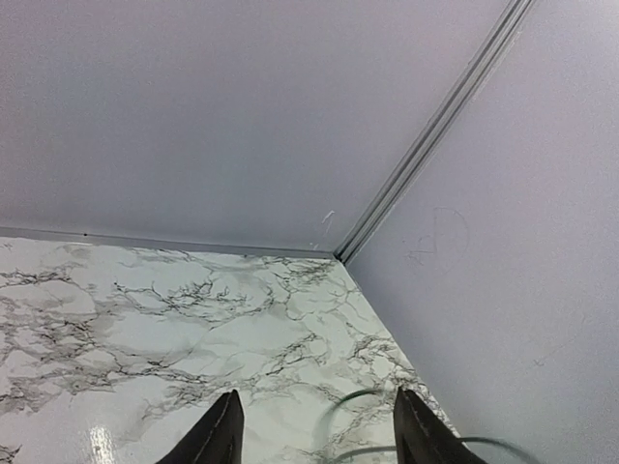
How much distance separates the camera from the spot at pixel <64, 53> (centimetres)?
Estimated at 24.5 cm.
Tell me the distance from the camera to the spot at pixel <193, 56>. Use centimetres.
I'd estimate 33.0 cm.
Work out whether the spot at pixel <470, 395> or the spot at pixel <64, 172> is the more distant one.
Probably the spot at pixel <470, 395>.
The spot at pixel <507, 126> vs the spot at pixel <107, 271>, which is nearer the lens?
That's the spot at pixel <107, 271>.
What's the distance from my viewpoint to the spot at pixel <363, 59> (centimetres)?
Somewhere near 43.9 cm.
